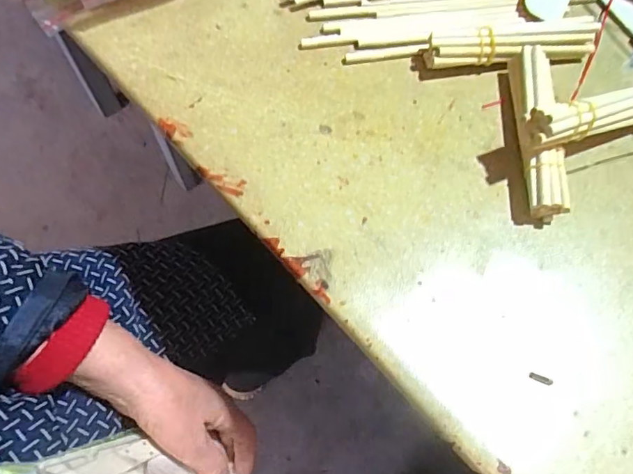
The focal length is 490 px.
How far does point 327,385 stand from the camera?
2.975 ft

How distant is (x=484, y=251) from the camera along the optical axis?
0.25 metres

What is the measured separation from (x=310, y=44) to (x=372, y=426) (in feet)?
2.42

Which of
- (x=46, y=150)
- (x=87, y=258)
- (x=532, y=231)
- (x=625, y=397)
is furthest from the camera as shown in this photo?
(x=46, y=150)

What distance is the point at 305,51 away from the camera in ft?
0.97

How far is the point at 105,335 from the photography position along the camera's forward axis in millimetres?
330

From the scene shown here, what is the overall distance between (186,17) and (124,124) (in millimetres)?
830

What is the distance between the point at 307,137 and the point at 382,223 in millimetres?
65

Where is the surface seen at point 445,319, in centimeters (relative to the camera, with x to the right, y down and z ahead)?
(6.2, 3.9, 23.4)

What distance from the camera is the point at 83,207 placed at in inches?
41.36

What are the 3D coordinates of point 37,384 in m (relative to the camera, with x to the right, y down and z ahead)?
(-0.178, 0.095, 0.317)

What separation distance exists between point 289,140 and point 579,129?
0.15 m

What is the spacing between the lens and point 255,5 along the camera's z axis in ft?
1.01

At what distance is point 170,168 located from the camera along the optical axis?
1028 mm

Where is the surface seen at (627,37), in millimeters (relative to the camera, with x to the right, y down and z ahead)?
(201, -129, 312)

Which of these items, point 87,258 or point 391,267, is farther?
point 87,258

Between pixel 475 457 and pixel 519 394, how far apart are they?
3.5 centimetres

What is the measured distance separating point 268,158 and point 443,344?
131 millimetres

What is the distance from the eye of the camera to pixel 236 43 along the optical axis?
29.5cm

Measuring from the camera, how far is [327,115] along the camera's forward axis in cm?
27.8

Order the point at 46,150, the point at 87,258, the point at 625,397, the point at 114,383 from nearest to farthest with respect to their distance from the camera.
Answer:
the point at 625,397 → the point at 114,383 → the point at 87,258 → the point at 46,150

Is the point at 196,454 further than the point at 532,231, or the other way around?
the point at 196,454

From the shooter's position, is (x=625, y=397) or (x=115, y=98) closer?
(x=625, y=397)
